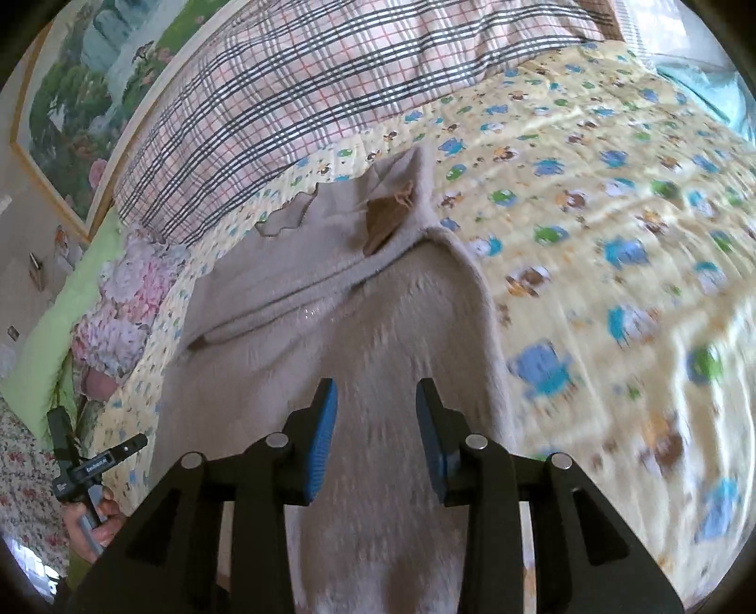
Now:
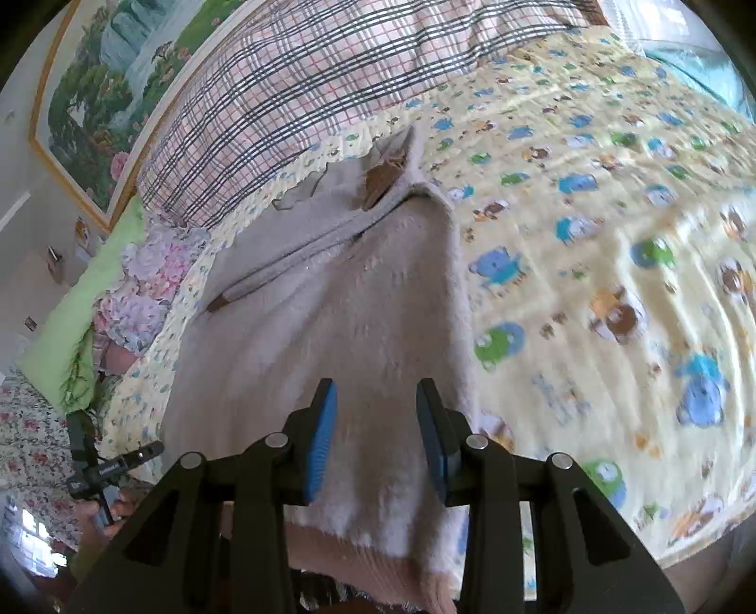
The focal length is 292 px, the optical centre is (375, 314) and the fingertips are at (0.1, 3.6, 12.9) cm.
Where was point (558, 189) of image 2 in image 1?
[605, 258]
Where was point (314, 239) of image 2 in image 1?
[307, 286]
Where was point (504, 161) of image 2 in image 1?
[535, 207]
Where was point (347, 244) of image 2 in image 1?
[345, 295]
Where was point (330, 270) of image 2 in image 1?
[326, 327]
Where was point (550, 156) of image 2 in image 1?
[589, 206]
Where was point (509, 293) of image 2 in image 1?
[557, 411]
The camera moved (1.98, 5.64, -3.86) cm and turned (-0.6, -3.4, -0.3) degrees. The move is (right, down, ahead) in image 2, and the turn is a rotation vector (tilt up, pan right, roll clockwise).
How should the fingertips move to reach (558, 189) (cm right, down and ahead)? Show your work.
Same point in image 1: (605, 258)
Lens distortion: too large to triangulate
Estimated depth ~ 17.1 cm
Right of the camera ~ 13.5 cm
Down from the camera ~ -9.3 cm
From the fingertips = (right, down, depth) - fingertips = (13.5, -9.3, 17.1) - (0.1, 3.6, 12.9) = (13.4, -12.9, 4.2) cm
Between the fingers? no
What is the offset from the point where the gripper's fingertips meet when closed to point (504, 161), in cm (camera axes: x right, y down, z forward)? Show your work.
Same point in image 1: (535, 207)
Lens distortion: significant, but it mostly cancels in the depth
With the camera's turn undone = (535, 207) rotated by (0.6, 3.4, 0.3) degrees = (560, 201)
Parallax in x = 560 - 504 = 56 px
Pixels from centre = 560 - 375 = 185 px
Depth = (focal length * move right - pixels from centre * move ahead) / parallax = (292 * 1.98 - 185 * (-3.86)) / 56 = (578.16 - (-714.1)) / 56 = 1292.26 / 56 = 23.1 cm
Right of the camera ~ 12.3 cm
Down from the camera ~ -14.6 cm
From the fingertips = (right, down, depth) - fingertips = (12.3, -14.6, 23.1) - (0.1, 3.6, 12.9) = (12.2, -18.2, 10.2) cm
Between the fingers? no
